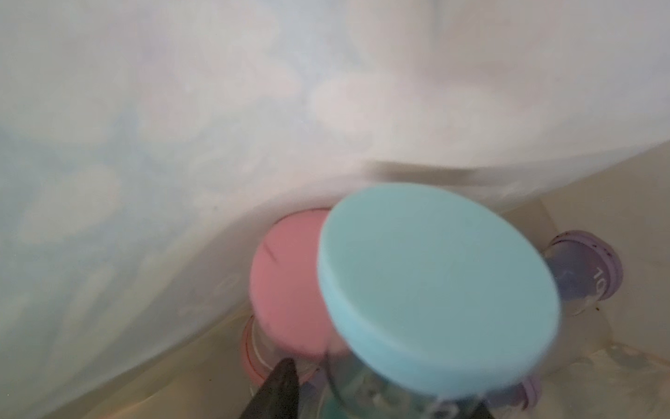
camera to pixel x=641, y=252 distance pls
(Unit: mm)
About 150 mm
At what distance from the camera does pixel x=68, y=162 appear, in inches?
About 2.2 in
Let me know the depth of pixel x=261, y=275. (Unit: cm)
About 8.5 cm
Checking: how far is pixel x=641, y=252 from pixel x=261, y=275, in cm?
About 19.3 cm
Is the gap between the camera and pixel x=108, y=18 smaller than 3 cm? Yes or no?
No
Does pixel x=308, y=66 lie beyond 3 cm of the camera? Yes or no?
Yes
